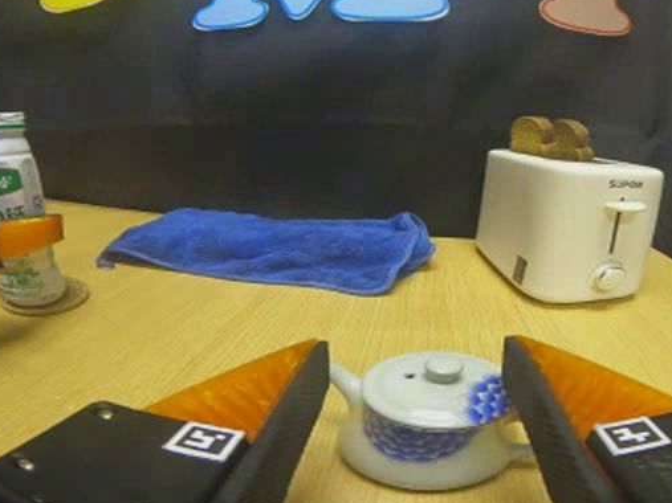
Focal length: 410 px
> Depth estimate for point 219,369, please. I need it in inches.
9 in
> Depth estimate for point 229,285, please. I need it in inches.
14 in
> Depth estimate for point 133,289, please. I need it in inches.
13 in
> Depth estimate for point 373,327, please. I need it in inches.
12 in
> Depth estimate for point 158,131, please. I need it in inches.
21 in
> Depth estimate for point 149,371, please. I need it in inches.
9 in
